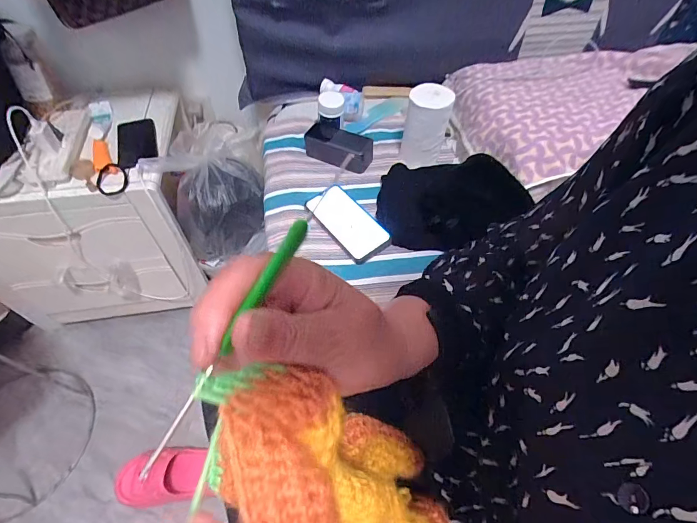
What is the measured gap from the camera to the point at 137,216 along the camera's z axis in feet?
2.77

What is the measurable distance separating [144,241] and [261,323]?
901mm

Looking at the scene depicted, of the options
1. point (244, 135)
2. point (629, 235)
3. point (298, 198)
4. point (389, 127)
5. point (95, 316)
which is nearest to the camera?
point (629, 235)

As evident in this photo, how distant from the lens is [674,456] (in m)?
0.15

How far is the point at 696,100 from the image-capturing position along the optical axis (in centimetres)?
18.7

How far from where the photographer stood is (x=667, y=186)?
0.18 meters

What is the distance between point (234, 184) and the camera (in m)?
0.86

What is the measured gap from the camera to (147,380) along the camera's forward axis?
1037mm

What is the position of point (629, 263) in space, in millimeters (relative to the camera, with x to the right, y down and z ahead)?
(141, 1, 184)

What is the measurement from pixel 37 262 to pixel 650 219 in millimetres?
1197

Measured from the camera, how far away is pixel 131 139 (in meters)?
0.92

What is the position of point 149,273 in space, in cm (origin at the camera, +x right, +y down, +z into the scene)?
(-54.0, 3.3, 99.9)

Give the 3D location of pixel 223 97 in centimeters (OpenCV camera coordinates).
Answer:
(-41.5, -54.3, 122.0)

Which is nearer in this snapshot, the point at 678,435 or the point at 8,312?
the point at 678,435

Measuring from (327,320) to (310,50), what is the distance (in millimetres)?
924

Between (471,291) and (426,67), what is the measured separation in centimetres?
89.3

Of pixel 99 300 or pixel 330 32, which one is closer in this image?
pixel 330 32

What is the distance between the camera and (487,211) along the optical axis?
0.57 metres

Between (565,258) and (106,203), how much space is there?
880mm

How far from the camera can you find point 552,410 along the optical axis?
0.603 feet

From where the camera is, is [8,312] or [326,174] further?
[8,312]

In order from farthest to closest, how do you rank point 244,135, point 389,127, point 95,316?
point 95,316 > point 244,135 > point 389,127

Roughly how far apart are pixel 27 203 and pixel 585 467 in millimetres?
1024
